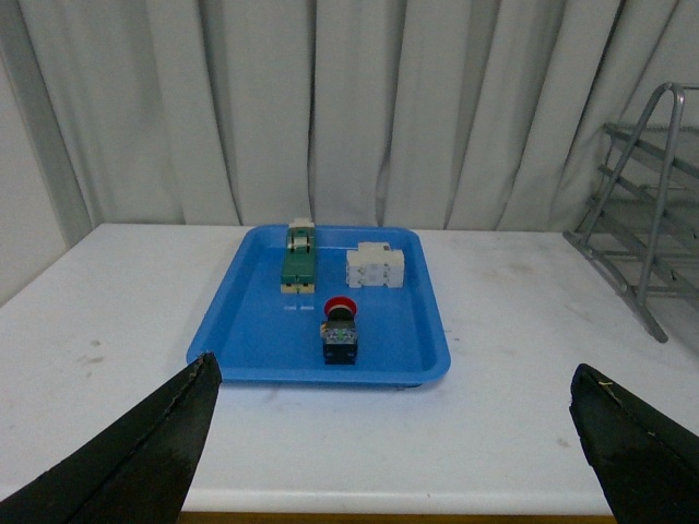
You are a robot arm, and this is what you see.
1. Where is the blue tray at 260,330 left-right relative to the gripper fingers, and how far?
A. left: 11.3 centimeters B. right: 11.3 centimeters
A
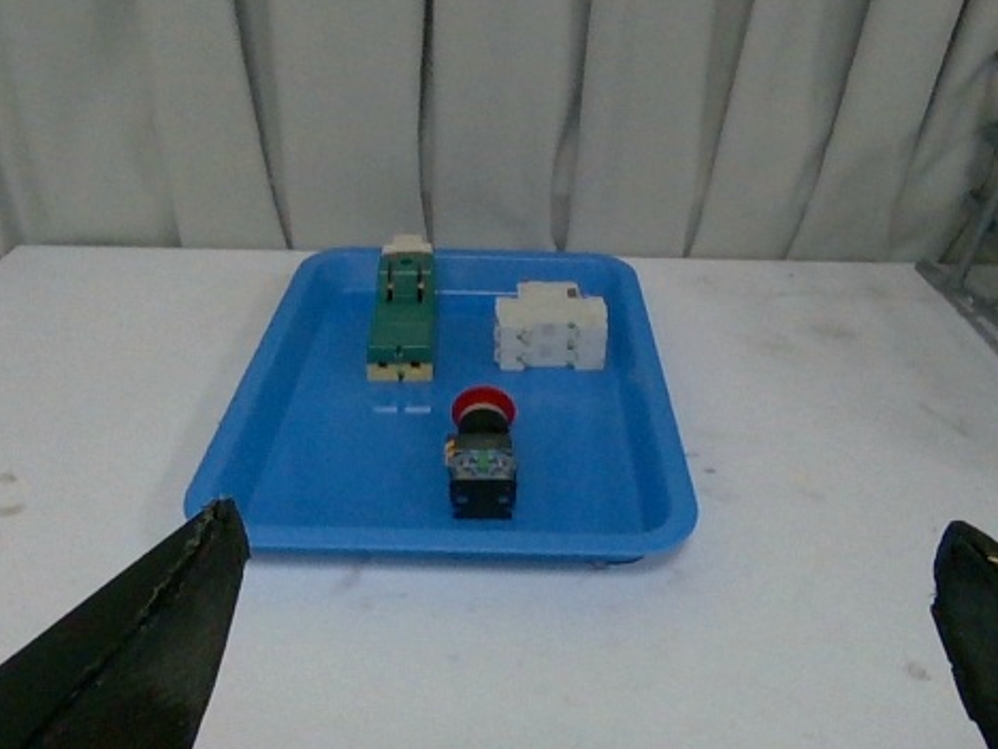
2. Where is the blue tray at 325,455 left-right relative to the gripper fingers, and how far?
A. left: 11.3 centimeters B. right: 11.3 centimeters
A
